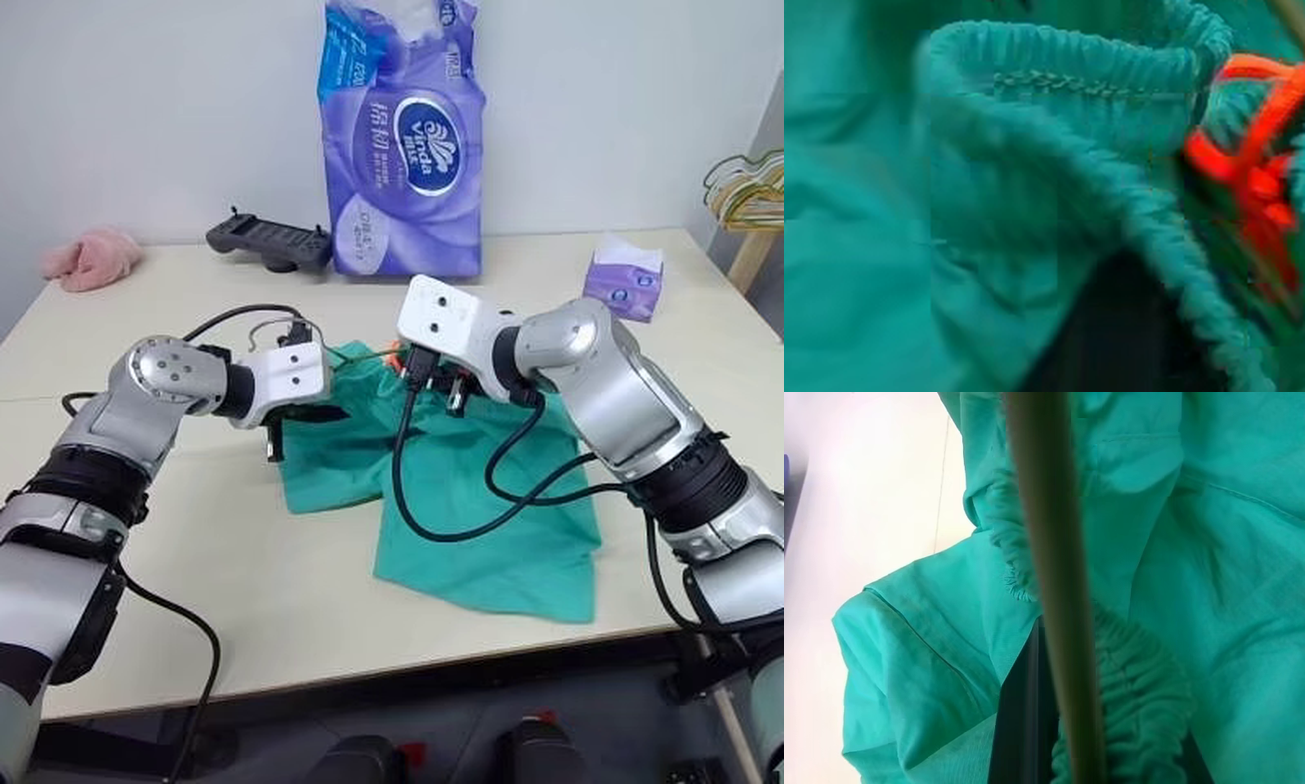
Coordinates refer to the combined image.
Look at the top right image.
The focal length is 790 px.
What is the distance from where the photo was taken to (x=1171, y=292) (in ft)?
0.234

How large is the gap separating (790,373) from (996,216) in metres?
0.113

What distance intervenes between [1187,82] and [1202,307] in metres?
0.037

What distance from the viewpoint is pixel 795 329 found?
18.8 centimetres

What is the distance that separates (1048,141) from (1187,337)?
0.083 ft

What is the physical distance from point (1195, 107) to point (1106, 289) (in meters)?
0.036

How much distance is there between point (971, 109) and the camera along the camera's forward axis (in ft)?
0.275

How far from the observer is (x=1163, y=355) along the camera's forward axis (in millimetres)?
64

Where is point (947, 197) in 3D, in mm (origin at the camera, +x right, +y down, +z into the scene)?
(-11, 0, 93)

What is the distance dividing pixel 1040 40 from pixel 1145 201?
0.087ft

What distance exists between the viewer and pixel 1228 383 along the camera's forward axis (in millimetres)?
68

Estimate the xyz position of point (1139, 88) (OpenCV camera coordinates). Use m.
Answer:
(0.012, -0.013, 0.096)

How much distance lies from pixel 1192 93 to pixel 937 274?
0.128 feet

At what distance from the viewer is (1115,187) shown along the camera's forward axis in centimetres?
7.9

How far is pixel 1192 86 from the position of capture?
0.097 meters

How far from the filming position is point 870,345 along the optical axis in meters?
0.192

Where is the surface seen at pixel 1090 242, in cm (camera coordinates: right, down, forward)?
(0.5, 0.5, 8.7)

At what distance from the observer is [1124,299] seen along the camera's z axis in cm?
7.0
